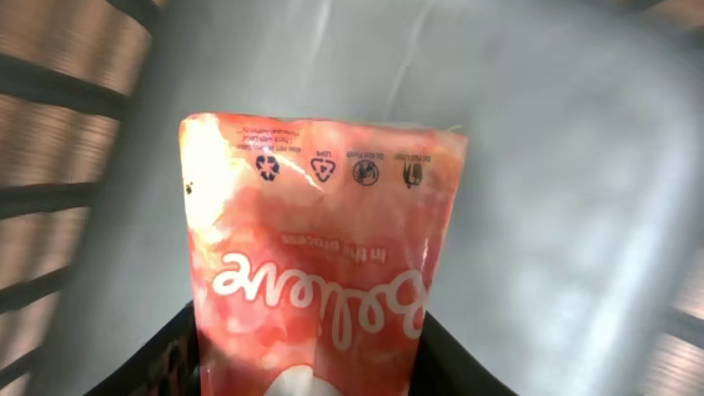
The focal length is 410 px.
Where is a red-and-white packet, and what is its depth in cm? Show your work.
Position in the image: (320, 196)
Edges: (190, 254), (438, 254)
Span in the image = 438 - 190 = 248 px
Real span ≈ 4.3 cm
Depth = focal length × real span / span in the image = 410 × 4.3 / 248 = 7.1 cm
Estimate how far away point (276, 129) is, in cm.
6.7
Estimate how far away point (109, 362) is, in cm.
17.4
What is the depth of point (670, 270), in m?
0.159
